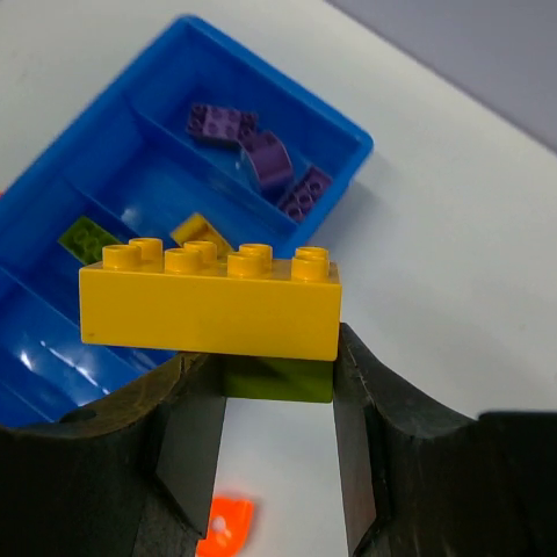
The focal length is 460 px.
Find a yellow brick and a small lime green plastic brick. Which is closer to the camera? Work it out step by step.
Yellow brick: pixel (252, 304), depth ≈ 11.0 cm
Small lime green plastic brick: pixel (84, 238), depth ≈ 38.5 cm
Depths: 11.0 < 38.5
Closer to the camera: yellow brick
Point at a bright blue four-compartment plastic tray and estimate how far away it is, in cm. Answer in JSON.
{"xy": [1, 354], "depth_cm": 38.3}
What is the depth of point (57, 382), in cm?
38.2
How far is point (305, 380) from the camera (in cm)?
12.9
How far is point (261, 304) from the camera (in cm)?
11.0
